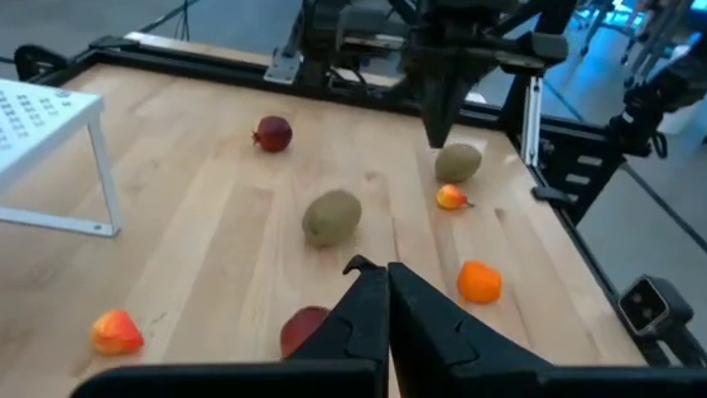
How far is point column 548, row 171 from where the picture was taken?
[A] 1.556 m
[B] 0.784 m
B
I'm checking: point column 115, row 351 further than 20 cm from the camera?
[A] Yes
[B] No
A
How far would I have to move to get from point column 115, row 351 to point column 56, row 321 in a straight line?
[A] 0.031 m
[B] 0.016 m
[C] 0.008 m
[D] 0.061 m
D
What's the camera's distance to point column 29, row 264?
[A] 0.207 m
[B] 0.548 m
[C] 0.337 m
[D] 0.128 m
C
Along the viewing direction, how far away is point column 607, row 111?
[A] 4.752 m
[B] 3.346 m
B
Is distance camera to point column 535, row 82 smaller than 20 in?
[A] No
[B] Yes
A
